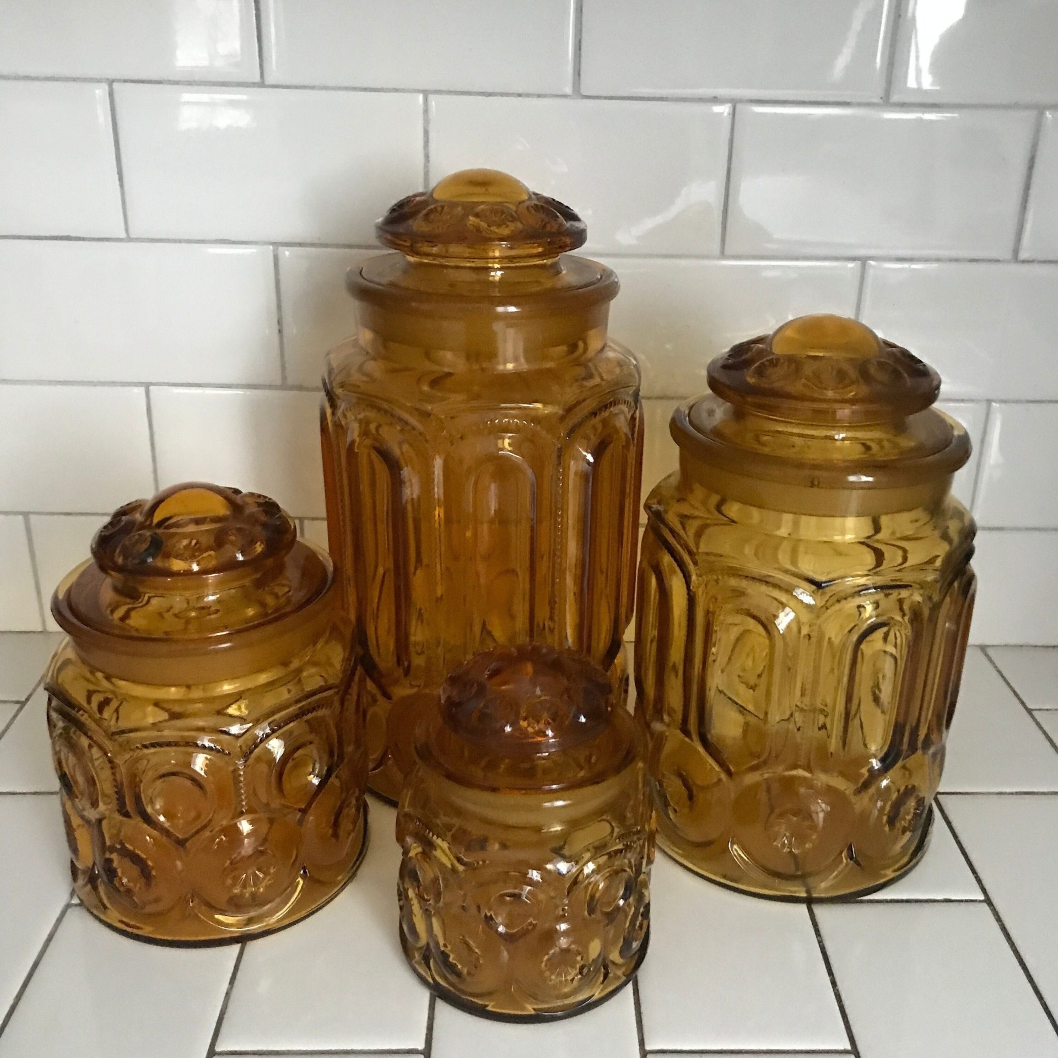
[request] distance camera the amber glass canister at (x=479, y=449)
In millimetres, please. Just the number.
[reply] 725
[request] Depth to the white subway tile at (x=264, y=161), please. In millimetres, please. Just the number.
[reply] 811
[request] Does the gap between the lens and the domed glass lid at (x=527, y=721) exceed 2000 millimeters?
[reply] Nope
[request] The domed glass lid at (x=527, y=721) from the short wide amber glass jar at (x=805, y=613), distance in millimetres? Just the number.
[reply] 132
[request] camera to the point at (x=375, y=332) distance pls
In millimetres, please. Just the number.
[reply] 736
